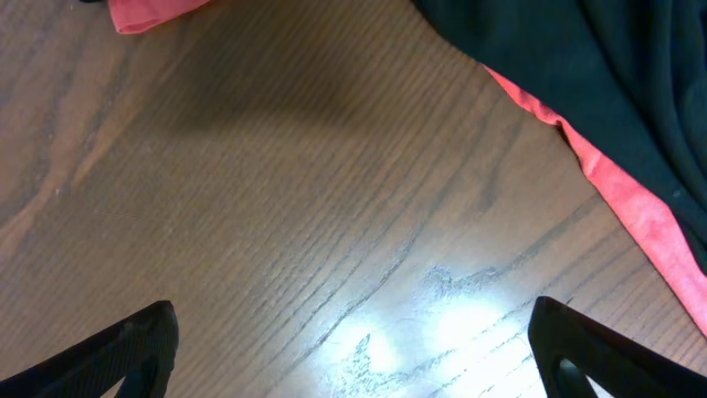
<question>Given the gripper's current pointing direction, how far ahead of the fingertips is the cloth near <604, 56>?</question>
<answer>12.3 cm</answer>
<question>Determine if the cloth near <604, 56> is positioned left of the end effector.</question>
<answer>no</answer>
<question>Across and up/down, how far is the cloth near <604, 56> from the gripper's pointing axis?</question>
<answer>right 12.9 cm and up 6.1 cm</answer>
